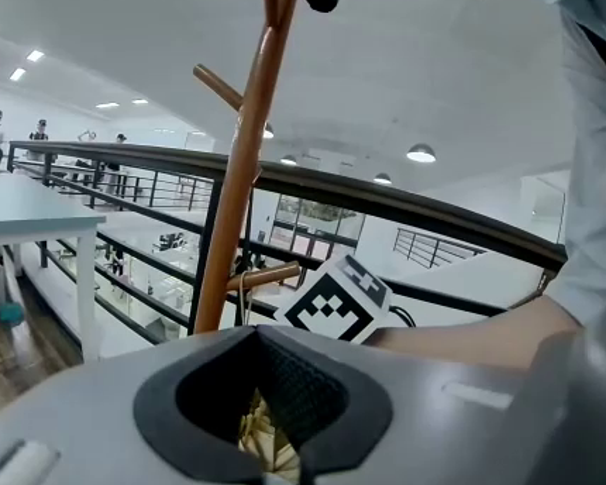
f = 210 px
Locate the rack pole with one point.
(243, 183)
